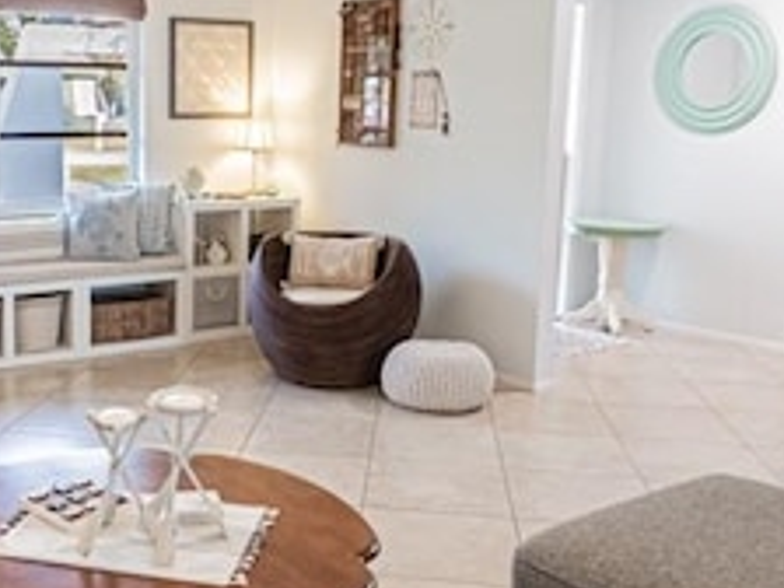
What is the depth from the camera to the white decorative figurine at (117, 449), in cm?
200.4
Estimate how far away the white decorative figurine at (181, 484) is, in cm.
199.4
